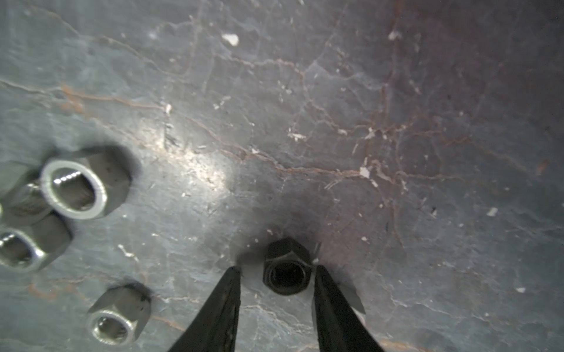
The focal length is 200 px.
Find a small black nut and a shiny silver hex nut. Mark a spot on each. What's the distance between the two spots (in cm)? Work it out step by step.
Small black nut: at (286, 274), depth ≈ 9.1 cm
Shiny silver hex nut: at (44, 236), depth ≈ 8.5 cm
Gap across the image ≈ 10.7 cm
Depth gap = 9.1 - 8.5 = 0.6 cm
Total distance = √(gap across the image² + depth gap²) = √(10.7² + 0.6²) = 10.7 cm
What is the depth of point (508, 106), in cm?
7.7
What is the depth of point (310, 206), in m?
0.090
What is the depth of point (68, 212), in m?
0.077
